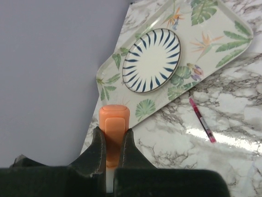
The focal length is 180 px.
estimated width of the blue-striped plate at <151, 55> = 20.2 cm.
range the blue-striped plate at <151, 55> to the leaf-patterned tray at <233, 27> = 21.5 cm.
